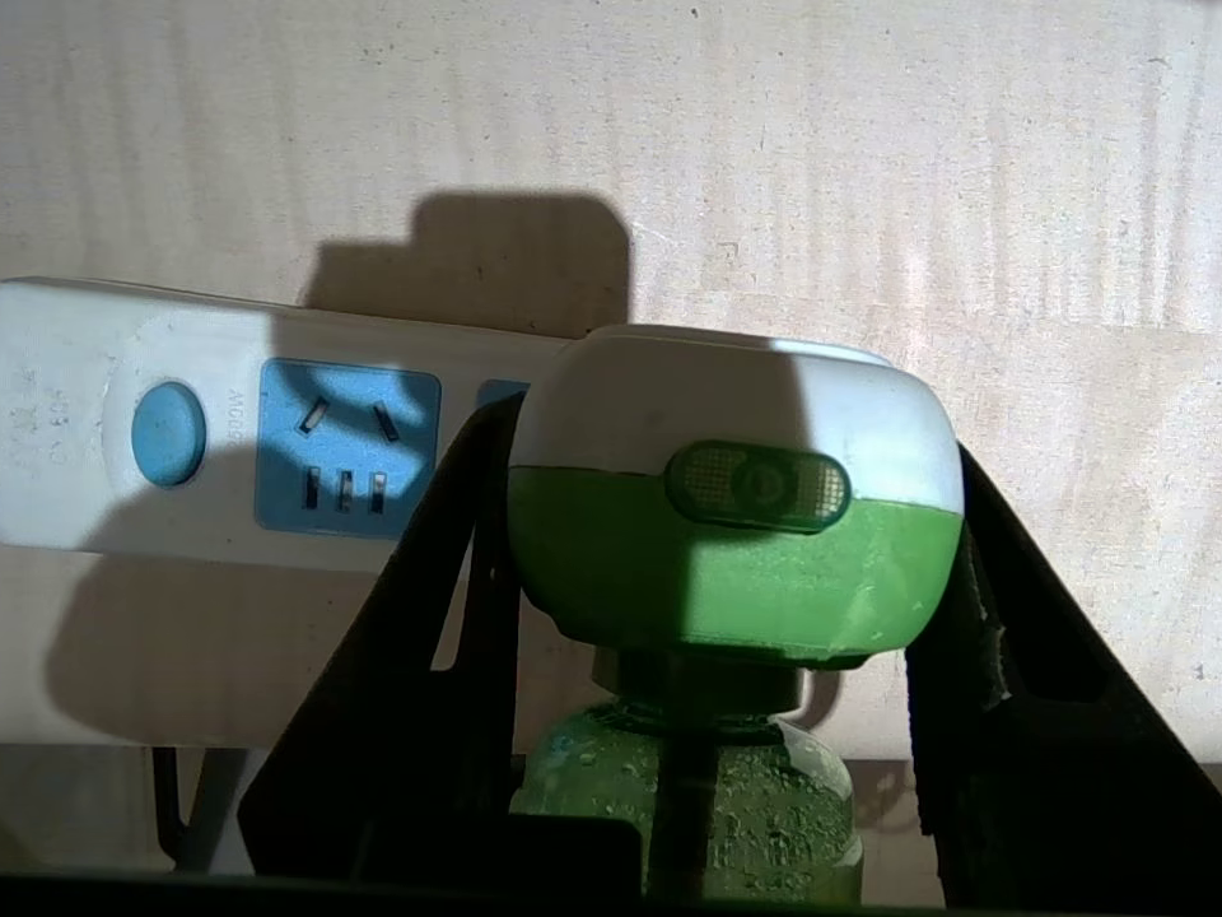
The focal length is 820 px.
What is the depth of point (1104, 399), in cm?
21.2
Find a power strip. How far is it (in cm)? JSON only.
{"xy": [205, 428], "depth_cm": 16.4}
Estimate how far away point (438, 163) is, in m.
0.183
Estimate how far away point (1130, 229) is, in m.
0.205
